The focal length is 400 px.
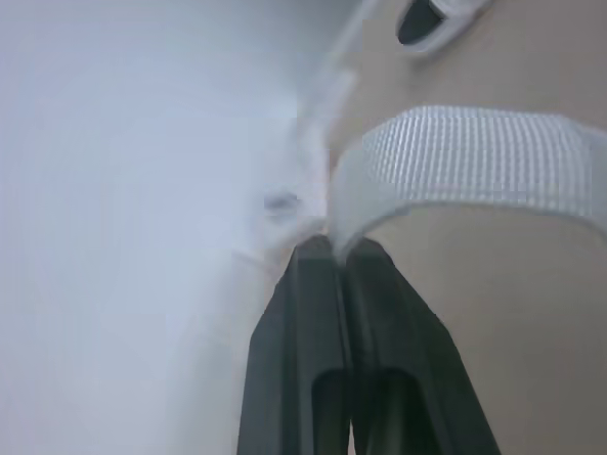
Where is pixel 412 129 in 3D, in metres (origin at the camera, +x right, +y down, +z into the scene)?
(0.020, -0.018, 0.074)

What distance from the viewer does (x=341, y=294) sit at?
7.0 centimetres

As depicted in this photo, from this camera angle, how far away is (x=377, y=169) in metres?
0.075

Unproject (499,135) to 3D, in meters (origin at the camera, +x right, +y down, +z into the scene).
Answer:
(0.033, -0.016, 0.069)

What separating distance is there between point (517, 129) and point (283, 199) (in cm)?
46.9

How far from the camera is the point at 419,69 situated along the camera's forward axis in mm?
391

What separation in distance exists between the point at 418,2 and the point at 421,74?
62 mm

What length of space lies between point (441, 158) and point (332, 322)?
33 millimetres

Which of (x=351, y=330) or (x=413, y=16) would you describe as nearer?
(x=351, y=330)

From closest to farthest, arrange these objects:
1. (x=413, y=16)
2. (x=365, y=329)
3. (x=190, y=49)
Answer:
1. (x=365, y=329)
2. (x=413, y=16)
3. (x=190, y=49)

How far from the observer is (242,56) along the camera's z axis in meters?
0.817

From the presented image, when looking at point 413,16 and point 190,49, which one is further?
point 190,49

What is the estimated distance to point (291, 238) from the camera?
1.599 feet

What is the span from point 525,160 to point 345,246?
0.034 metres

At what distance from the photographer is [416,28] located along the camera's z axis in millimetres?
361

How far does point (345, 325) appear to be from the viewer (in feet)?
0.216

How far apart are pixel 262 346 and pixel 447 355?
1.11 inches

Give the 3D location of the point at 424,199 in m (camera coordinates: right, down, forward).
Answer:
(0.020, -0.005, 0.067)

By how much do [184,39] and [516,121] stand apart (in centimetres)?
83.1

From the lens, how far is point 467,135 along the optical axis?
0.070 metres

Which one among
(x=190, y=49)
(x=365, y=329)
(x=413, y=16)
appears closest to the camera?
(x=365, y=329)

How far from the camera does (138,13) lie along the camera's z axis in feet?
2.468
